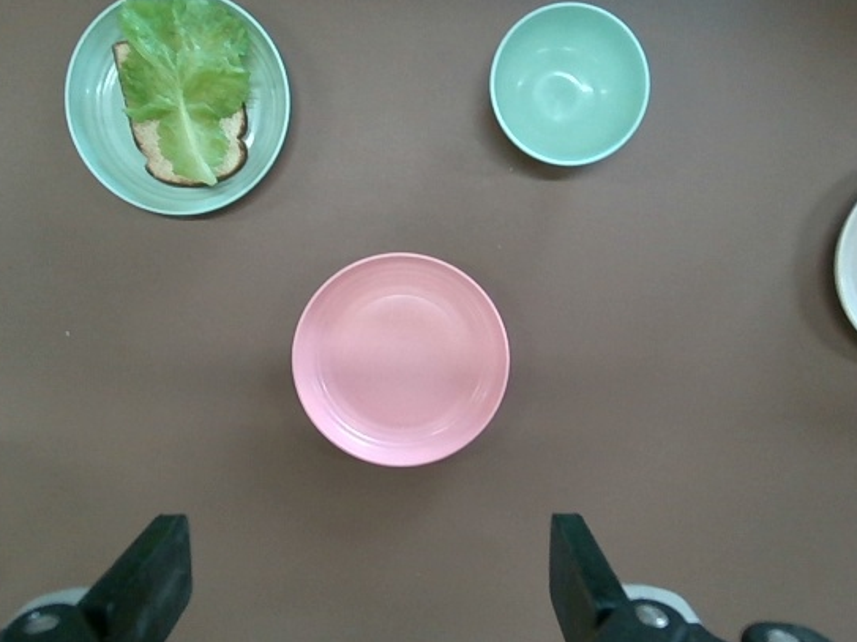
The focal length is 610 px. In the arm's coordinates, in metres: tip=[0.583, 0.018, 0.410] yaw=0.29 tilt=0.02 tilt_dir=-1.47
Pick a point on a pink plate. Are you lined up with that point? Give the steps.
Pink plate: at (400, 341)
Going straight down, the gripper lands at: (402, 314)
Offset right in the image ≈ -0.003 m
Offset up in the image ≈ -0.026 m
Image right, in the arm's axes = (cos(yaw), sin(yaw)) = (cos(0.29), sin(0.29)) = (0.958, 0.286)
Image up, in the arm's axes = (-sin(yaw), cos(yaw)) = (-0.286, 0.958)
Move = offset right * image right + offset up * image up = -0.003 * (0.958, 0.286) + (-0.026) * (-0.286, 0.958) = (0.005, -0.026) m
Target = tip + move = (0.583, 0.018) + (0.005, -0.026) = (0.588, -0.008) m
Length of the move = sqrt(0.005^2 + (-0.026)^2) = 0.026 m
Lined up (within 0.02 m)? 0.026 >= 0.02, so no
